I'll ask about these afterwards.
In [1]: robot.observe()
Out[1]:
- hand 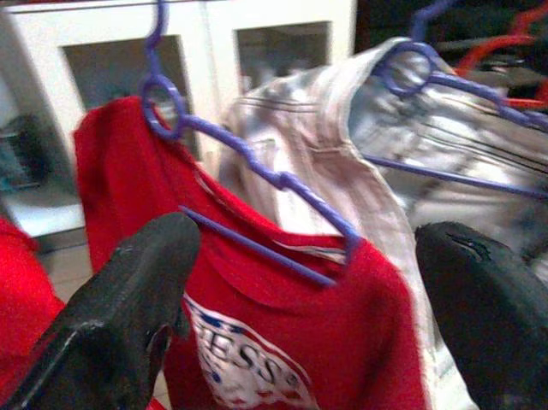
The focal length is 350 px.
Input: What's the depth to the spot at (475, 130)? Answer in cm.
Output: 27.2 cm
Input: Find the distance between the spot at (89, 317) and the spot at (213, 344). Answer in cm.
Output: 24.4 cm
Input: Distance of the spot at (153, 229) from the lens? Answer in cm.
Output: 8.4 cm
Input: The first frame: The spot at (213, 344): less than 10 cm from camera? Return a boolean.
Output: false
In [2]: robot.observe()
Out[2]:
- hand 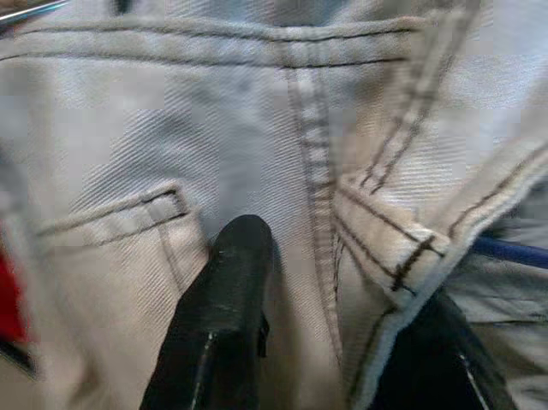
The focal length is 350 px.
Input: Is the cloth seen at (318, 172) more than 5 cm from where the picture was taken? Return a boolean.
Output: true
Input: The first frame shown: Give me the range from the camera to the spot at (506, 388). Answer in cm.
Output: 6.6 cm
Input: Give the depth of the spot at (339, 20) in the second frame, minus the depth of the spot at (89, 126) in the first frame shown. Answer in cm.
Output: -16.4 cm
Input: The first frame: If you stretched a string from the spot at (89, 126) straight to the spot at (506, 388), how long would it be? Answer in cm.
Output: 27.0 cm
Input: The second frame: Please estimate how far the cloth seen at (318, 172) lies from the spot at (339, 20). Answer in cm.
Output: 3.9 cm
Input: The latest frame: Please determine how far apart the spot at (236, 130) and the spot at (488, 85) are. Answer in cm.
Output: 5.8 cm
